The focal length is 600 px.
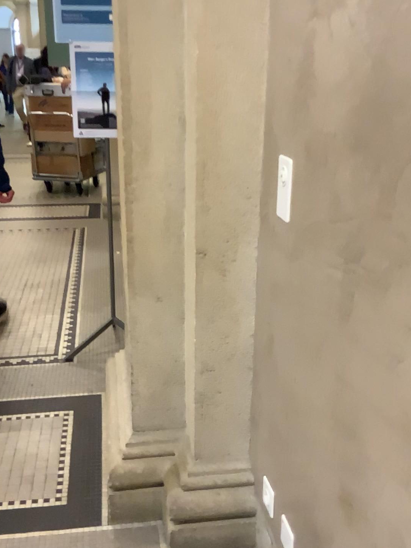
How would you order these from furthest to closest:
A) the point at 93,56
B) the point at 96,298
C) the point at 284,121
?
the point at 96,298 > the point at 93,56 > the point at 284,121

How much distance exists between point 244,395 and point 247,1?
1079 millimetres

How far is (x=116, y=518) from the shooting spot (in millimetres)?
1983

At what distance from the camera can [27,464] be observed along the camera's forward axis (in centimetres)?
226

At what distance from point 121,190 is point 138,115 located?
0.71ft

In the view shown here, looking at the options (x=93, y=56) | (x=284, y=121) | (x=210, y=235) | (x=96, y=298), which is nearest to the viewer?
(x=284, y=121)

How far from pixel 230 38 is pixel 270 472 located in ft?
3.71

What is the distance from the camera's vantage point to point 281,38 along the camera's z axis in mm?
1358

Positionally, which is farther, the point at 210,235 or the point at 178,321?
the point at 178,321

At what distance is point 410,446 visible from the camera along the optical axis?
0.88 m

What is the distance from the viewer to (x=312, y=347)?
4.17 feet

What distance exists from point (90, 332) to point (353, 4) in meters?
2.59

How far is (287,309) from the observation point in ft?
4.70

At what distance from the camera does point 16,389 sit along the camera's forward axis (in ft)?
9.06

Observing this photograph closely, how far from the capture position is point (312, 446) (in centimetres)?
130

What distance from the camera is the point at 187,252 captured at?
1.69m

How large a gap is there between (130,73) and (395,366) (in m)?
1.10

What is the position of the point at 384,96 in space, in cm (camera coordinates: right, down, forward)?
(26, -26, 91)

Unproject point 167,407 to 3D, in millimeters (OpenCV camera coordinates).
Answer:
(-125, 436, 1973)

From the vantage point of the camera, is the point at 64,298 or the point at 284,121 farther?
the point at 64,298

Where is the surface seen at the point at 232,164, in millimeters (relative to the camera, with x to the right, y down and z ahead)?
(71, -284, 1570)

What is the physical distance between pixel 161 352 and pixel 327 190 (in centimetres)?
93
